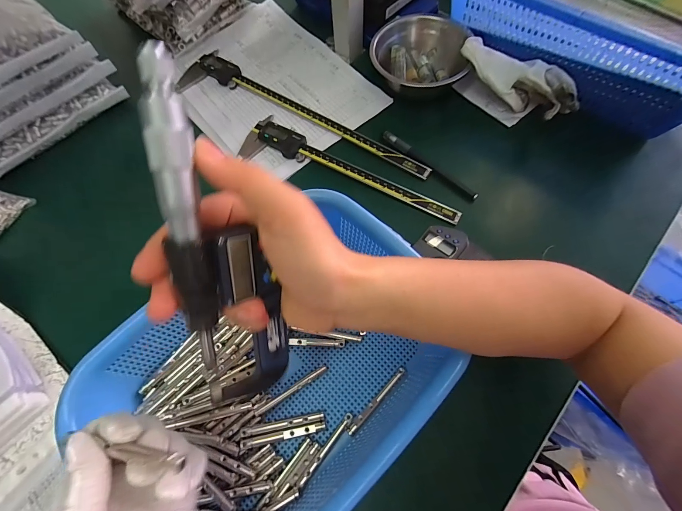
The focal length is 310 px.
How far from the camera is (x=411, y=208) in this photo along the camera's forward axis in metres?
0.354

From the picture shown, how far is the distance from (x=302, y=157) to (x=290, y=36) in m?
0.224

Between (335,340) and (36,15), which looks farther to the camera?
(36,15)

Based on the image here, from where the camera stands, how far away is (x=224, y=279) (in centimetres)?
15.7

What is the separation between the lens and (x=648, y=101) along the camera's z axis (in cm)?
31.8

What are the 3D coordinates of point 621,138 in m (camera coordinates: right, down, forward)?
(0.328, -0.136, 0.358)

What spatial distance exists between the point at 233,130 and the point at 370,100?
7.41 inches

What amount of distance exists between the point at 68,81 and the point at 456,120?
0.517 meters

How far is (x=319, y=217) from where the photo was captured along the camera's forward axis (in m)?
0.155

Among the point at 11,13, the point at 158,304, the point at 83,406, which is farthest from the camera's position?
the point at 11,13

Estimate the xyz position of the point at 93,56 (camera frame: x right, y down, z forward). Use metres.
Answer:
(-0.315, -0.254, 0.391)

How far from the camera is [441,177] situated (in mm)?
362

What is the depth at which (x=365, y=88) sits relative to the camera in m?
0.419

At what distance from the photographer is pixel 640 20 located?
0.371 meters

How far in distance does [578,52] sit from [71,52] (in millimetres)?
587

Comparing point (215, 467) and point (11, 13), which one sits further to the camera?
point (11, 13)

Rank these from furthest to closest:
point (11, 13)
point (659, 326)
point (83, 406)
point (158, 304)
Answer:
point (11, 13)
point (83, 406)
point (659, 326)
point (158, 304)

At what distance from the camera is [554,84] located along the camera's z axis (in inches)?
13.29

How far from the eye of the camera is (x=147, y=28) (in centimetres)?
47.1

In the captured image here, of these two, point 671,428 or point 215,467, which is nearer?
point 671,428

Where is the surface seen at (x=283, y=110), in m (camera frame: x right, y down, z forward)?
(-0.078, -0.197, 0.414)

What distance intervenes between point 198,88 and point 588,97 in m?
0.503

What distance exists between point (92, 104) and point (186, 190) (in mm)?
432
